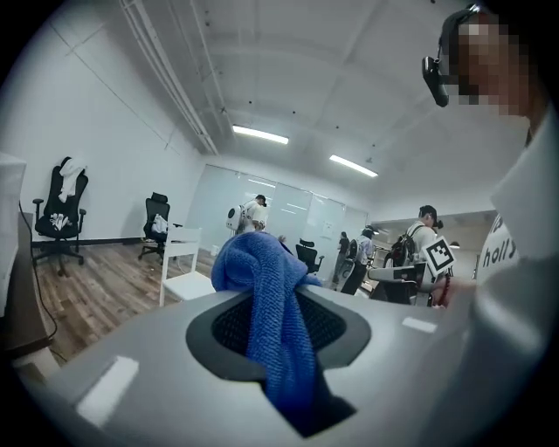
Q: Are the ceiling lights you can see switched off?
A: No, they are on.
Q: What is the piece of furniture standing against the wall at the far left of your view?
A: It is a black office chair with something draped over its back.
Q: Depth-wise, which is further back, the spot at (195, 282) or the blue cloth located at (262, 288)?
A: The spot at (195, 282).
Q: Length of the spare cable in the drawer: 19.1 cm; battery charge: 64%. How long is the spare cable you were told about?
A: 19.1 cm
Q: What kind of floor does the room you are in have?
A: A wood-look plank floor.
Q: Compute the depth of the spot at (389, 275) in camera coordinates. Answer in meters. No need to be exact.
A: Around 0.2 meters.
